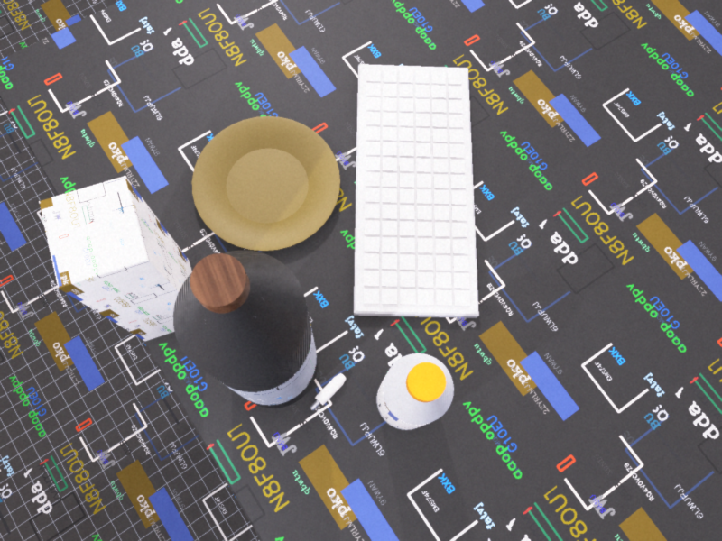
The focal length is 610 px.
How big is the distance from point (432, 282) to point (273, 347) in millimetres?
291

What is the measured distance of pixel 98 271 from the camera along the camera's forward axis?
0.439 m

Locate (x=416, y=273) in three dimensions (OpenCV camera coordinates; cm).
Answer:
(5.9, 0.3, 64.8)

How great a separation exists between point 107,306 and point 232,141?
0.264 meters

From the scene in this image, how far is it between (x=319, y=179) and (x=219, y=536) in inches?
36.84

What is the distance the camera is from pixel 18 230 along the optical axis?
147.7 centimetres

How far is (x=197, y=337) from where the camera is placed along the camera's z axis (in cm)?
37.5

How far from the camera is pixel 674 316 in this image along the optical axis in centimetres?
65.9

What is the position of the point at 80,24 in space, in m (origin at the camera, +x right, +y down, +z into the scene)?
(-0.338, -0.297, 0.741)

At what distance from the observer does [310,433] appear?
0.610 m

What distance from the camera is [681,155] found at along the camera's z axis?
71.7 cm

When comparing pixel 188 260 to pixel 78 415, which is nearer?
pixel 188 260

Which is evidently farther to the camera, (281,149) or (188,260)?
(281,149)

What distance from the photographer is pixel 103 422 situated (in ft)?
4.439

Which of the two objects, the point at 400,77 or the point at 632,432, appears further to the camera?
the point at 400,77

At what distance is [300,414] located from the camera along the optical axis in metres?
0.615

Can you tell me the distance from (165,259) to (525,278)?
14.75 inches
